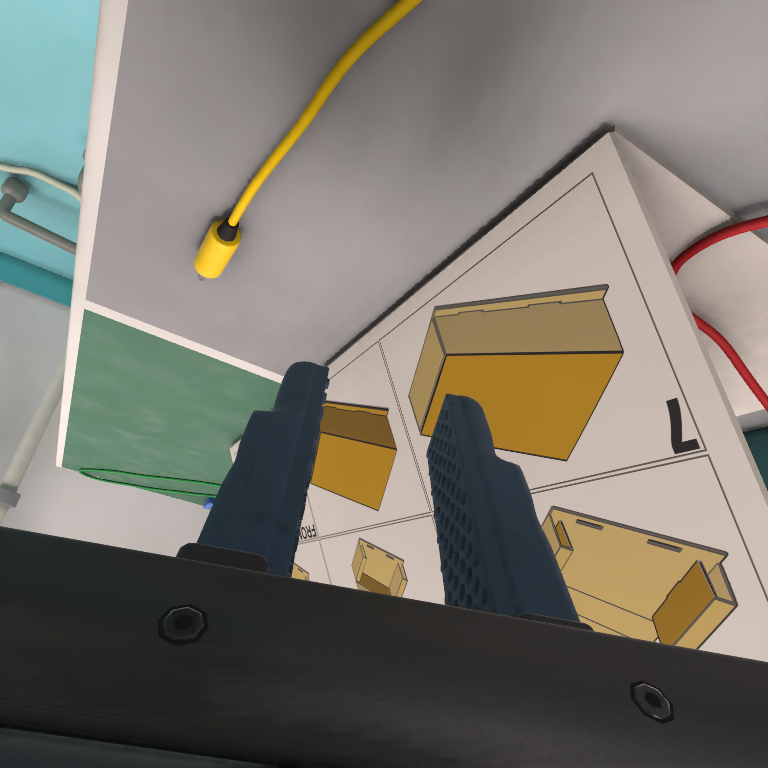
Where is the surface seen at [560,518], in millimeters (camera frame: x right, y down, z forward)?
(62, 47, 196)

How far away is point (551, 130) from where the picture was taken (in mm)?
170

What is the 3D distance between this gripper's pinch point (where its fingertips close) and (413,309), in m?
0.106

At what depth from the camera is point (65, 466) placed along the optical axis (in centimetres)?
71.0

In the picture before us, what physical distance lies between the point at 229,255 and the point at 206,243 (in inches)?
0.40

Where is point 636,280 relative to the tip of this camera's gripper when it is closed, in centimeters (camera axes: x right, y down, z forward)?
(7.4, -3.7, 0.8)

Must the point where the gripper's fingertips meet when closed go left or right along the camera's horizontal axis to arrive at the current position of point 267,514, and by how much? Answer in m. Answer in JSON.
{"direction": "left", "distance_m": 0.018}

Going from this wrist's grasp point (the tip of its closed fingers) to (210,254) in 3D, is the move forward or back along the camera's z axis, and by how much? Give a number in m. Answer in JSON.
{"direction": "forward", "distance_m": 0.082}

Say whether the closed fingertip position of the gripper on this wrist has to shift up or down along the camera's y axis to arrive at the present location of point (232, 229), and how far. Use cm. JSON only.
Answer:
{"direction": "up", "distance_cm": 6.9}

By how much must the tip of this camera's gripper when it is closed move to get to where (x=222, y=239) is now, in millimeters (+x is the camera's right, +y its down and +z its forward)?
(-65, -66, 75)

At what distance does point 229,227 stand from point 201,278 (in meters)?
0.046

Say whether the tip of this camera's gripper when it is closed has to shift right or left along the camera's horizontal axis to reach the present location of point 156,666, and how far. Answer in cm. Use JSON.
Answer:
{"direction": "left", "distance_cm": 2.0}

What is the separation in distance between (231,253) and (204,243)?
0.038ft

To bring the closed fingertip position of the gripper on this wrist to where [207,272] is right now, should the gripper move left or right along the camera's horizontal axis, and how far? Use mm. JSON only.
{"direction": "left", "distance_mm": 77}

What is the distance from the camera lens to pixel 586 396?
0.180 m

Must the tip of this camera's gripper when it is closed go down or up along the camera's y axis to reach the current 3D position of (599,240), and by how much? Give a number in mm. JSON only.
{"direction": "up", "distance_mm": 51}

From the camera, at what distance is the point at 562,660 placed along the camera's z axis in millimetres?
63

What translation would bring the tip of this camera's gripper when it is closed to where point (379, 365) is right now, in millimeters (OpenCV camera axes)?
(-1, -17, 127)

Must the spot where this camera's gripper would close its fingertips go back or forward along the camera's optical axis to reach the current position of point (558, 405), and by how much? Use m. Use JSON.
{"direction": "forward", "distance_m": 0.038}

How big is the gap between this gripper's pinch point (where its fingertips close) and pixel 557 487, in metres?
0.081
